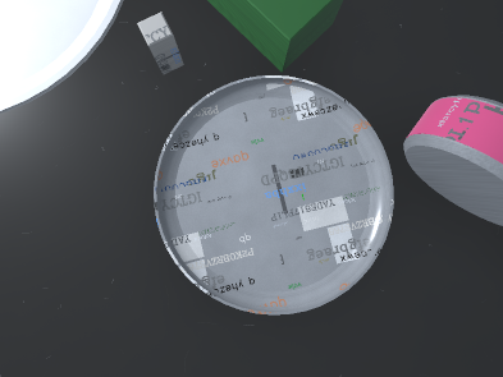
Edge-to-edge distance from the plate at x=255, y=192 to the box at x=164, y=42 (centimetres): 3
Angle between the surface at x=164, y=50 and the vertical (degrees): 0
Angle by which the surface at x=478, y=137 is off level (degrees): 31
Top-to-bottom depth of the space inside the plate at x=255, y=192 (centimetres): 1
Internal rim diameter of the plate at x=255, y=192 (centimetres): 14
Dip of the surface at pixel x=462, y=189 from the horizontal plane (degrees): 90
